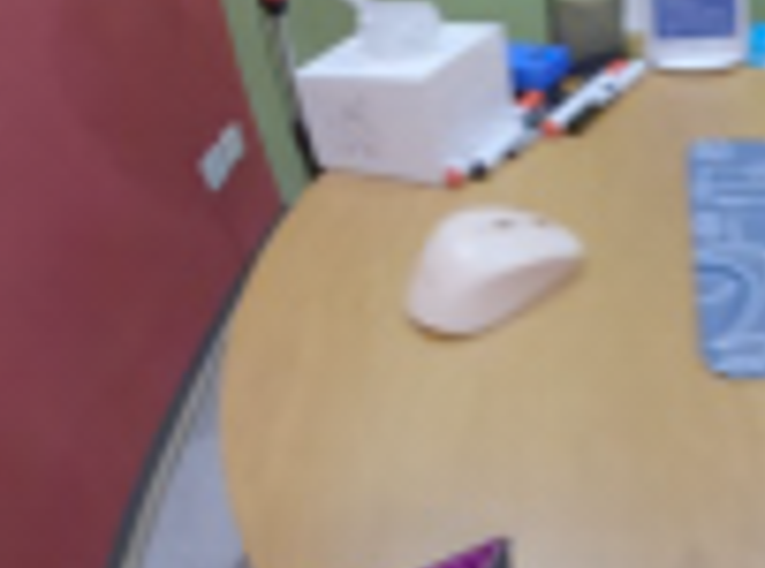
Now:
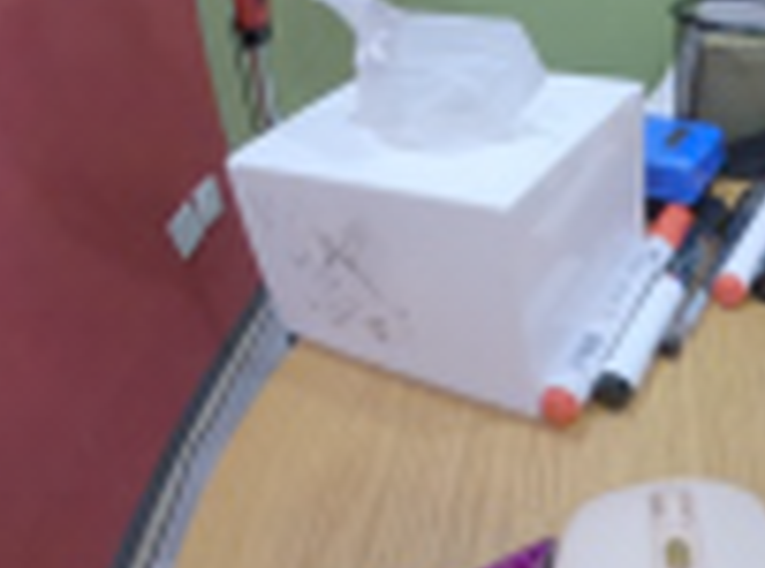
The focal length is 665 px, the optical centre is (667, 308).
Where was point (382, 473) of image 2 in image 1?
[367, 212]
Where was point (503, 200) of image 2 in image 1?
[420, 78]
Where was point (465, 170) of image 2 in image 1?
[408, 67]
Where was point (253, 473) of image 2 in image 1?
[302, 221]
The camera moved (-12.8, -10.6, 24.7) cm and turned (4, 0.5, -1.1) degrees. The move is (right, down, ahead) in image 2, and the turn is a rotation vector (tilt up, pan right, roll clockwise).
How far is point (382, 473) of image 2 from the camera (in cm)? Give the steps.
In image 1: (367, 212)
Lens distortion: too large to triangulate
Estimated depth ~ 22.4 cm
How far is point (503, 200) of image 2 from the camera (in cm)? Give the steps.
In image 1: (420, 78)
Lens distortion: too large to triangulate
Estimated depth ~ 19.3 cm
